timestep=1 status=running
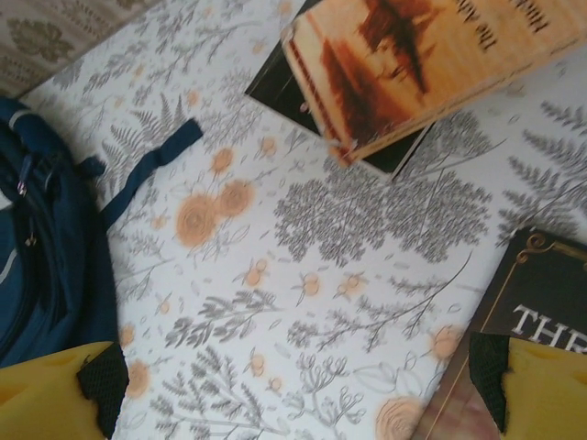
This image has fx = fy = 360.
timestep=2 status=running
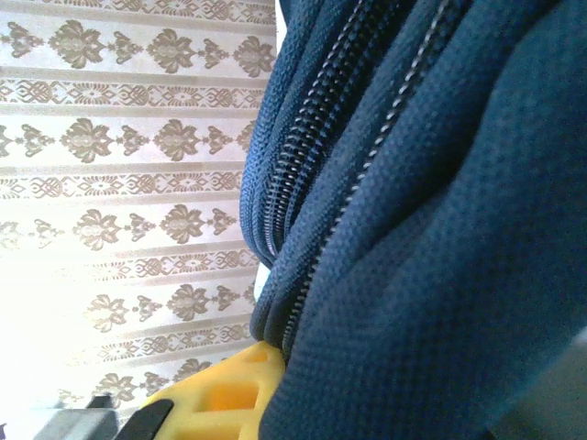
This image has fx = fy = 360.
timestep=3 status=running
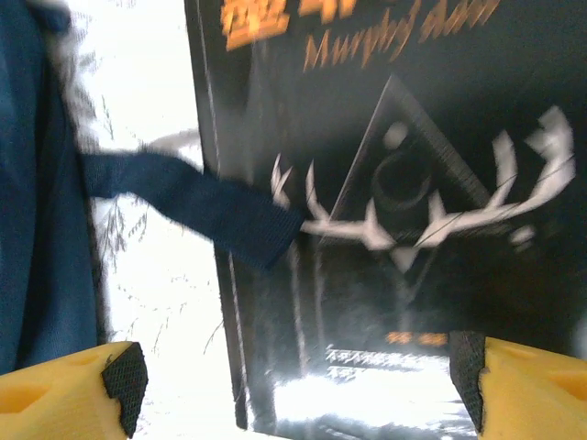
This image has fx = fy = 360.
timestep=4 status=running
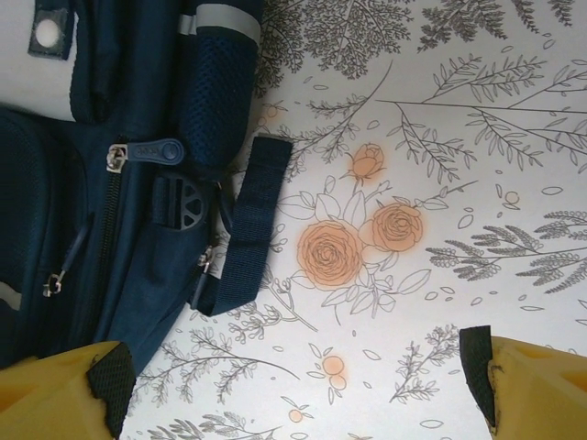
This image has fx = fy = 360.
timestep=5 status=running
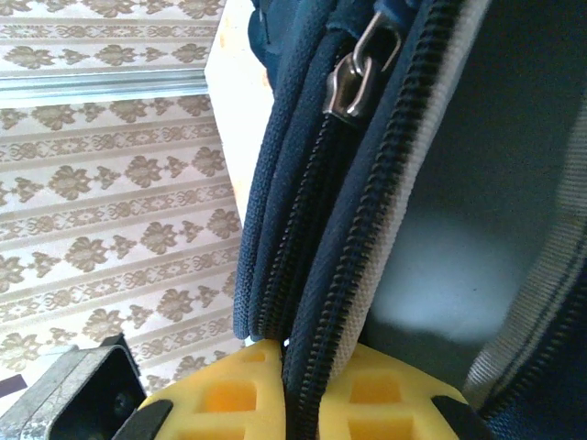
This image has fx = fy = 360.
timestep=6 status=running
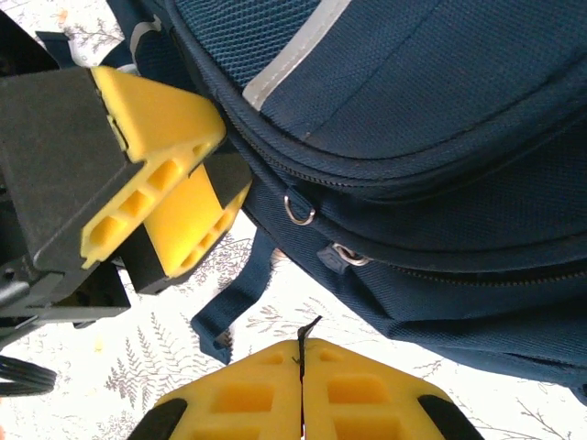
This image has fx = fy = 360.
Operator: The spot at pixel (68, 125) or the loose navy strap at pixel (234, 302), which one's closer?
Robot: spot at pixel (68, 125)
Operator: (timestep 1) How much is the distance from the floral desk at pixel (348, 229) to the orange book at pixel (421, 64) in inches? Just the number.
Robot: 4.4
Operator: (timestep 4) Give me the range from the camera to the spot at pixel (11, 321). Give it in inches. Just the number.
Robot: 7.3
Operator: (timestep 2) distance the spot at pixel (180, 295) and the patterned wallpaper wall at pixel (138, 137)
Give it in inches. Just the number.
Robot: 10.8
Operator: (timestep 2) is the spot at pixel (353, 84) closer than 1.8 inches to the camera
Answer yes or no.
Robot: No
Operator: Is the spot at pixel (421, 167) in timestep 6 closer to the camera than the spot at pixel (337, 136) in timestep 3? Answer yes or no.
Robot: Yes
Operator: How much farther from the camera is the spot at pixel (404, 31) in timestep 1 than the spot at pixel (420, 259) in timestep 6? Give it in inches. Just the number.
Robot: 4.3
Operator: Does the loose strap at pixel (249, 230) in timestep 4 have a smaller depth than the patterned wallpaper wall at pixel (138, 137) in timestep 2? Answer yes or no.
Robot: Yes
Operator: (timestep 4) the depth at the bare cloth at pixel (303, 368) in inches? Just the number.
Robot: 8.5
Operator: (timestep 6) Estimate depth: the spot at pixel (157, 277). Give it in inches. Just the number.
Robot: 6.3
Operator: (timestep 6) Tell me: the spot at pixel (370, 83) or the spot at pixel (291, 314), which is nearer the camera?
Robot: spot at pixel (370, 83)
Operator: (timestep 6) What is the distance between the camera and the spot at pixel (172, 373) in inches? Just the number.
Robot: 11.3
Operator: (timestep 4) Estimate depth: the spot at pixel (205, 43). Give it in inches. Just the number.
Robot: 6.9
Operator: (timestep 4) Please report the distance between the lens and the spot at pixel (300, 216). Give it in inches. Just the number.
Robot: 8.4
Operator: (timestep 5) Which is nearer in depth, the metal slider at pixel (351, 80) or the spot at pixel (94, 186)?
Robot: metal slider at pixel (351, 80)
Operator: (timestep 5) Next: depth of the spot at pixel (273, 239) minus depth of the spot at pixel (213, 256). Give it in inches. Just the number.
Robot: -26.9
